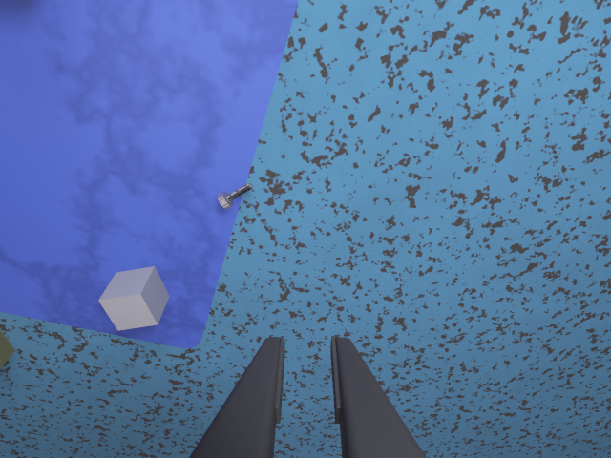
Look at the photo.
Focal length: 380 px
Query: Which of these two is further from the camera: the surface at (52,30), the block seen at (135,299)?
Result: It would be the block seen at (135,299).
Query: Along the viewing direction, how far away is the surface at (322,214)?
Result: The surface at (322,214) sits about 23.2 cm away.
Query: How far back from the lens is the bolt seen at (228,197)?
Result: Close to 21.7 cm.
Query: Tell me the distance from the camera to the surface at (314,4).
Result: Roughly 17.2 cm from the viewpoint.
